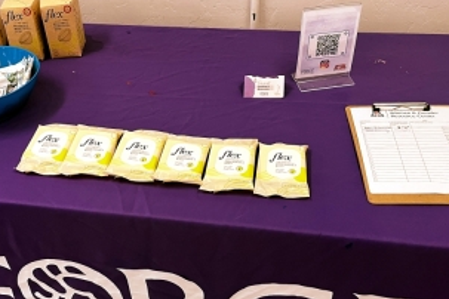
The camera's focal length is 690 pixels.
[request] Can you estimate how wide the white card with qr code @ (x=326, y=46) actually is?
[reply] 12 cm
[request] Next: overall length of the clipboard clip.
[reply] 12 cm
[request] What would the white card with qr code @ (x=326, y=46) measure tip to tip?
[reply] 19 cm
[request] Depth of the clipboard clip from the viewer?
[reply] 142 cm
